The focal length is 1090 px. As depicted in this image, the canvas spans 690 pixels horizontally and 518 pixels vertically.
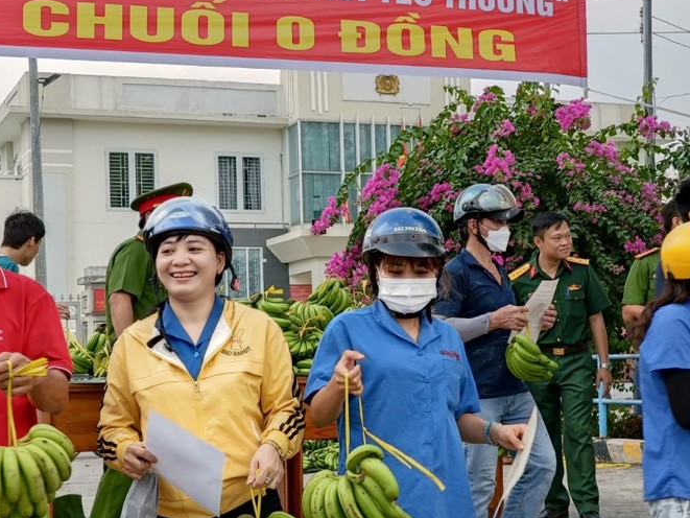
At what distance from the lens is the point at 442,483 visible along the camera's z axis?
12.3 feet

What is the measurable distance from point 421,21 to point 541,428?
4.14 meters

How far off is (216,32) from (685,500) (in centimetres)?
625

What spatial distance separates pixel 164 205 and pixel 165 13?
5359 mm

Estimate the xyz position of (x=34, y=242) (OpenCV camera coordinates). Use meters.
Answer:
(-2.25, -0.12, 8.01)

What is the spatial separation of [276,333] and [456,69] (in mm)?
6135

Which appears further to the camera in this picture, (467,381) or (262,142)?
(262,142)

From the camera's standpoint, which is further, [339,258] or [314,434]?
[339,258]

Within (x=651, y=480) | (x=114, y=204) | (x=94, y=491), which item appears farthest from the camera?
(x=114, y=204)

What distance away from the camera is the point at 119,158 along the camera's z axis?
3548 cm

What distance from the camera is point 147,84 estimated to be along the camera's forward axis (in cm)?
3542

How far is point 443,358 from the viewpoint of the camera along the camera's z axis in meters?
3.97

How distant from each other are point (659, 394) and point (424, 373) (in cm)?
84

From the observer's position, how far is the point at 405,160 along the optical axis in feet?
41.3

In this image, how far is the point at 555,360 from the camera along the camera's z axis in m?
7.95

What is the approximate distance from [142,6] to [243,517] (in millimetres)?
6017

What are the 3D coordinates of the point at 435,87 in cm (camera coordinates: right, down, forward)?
(310, -585, 3711)

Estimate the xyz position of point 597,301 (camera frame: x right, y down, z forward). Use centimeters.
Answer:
(190, 32, 808)

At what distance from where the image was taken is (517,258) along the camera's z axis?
11.9m

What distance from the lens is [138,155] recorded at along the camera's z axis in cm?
3552

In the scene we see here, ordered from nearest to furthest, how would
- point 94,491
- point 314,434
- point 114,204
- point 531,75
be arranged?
1. point 314,434
2. point 531,75
3. point 94,491
4. point 114,204

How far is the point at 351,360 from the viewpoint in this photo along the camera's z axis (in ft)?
12.2

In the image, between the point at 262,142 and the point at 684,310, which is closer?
the point at 684,310
